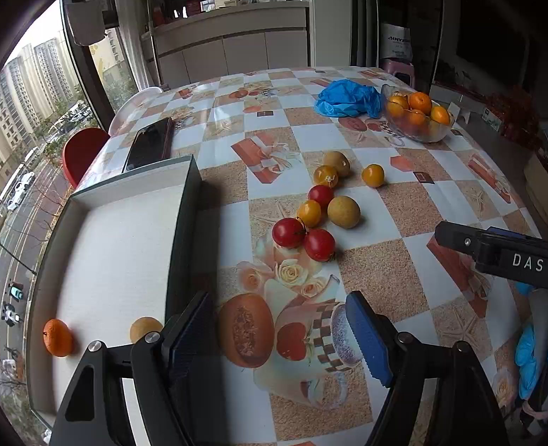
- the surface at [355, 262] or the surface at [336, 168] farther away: The surface at [336, 168].
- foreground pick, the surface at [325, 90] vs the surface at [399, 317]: The surface at [399, 317].
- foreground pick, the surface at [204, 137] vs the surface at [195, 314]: The surface at [195, 314].
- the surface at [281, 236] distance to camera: 0.159m.
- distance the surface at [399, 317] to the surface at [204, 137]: 0.320m.
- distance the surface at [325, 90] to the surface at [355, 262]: 0.311m.
